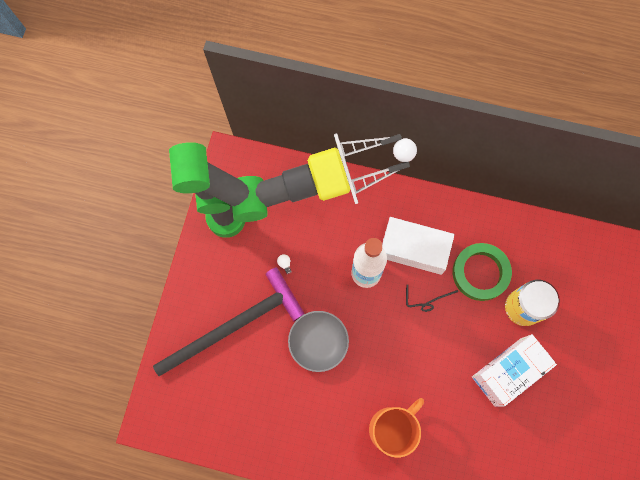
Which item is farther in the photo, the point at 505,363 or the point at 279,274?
the point at 279,274

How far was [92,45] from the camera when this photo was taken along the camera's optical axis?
223.2cm

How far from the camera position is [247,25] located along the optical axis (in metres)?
2.242

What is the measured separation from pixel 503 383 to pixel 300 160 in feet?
1.969

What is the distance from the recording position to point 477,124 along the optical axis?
1.286m

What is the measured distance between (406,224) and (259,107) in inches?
16.58

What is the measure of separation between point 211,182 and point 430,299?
20.26 inches

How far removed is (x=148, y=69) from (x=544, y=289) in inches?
59.90

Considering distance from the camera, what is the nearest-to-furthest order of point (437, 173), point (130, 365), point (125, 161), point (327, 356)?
1. point (327, 356)
2. point (437, 173)
3. point (130, 365)
4. point (125, 161)

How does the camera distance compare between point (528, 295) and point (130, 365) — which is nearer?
point (528, 295)

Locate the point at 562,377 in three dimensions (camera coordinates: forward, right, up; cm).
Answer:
(130.3, 46.9, -26.6)

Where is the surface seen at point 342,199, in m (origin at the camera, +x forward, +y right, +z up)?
(1.396, 0.047, 0.084)

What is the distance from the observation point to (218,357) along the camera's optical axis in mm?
1321

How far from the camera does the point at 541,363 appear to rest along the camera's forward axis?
4.037ft

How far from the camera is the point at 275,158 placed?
142.0cm

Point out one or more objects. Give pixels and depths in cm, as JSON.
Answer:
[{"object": "mug", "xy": [396, 430], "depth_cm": 128.0}, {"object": "bottle", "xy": [369, 263], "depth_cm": 118.6}]

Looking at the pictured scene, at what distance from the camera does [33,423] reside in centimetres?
194.1

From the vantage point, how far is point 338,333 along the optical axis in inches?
51.92
